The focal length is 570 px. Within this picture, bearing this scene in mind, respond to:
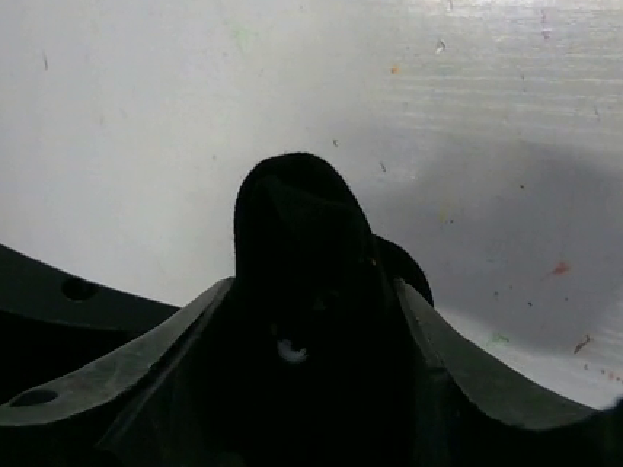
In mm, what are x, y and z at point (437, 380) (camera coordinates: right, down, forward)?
(18, 21, 83)

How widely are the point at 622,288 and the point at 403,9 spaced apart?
12.0cm

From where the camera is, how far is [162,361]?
0.302 ft

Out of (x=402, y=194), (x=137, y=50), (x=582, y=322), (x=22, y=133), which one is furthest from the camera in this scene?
(x=22, y=133)

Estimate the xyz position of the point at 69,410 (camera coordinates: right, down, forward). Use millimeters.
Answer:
(-29, 21, 69)

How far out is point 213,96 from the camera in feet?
0.961

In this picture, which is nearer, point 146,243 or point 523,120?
point 523,120

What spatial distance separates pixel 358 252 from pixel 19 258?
95 millimetres

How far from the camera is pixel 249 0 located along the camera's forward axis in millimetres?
255

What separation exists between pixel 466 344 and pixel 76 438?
0.216 ft

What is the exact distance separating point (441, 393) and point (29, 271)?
0.125 metres

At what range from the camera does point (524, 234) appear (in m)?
0.195

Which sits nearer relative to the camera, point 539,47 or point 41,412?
point 41,412

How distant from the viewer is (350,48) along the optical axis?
22.4 cm

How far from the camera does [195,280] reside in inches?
13.99

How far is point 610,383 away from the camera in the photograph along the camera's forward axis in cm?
18.8

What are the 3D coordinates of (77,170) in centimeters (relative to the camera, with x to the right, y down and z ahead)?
(-17.3, -4.7, 43.0)

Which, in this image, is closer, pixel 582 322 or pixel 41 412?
pixel 41 412

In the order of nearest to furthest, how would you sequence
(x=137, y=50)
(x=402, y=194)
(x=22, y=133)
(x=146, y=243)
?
(x=402, y=194)
(x=137, y=50)
(x=146, y=243)
(x=22, y=133)

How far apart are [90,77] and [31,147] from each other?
0.461 feet

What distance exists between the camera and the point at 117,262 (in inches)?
16.80

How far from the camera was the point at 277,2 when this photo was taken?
0.800 ft
